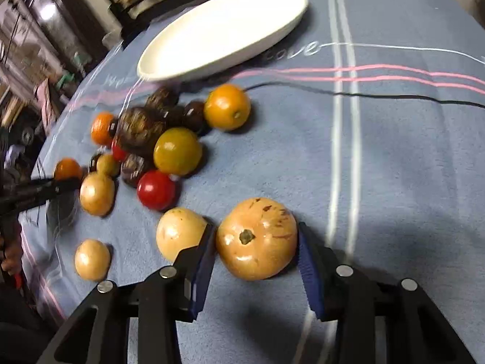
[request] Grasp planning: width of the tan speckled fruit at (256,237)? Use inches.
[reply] 1.6 in
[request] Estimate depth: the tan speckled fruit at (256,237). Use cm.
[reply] 10.3 cm
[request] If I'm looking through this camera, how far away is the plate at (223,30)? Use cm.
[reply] 28.9 cm
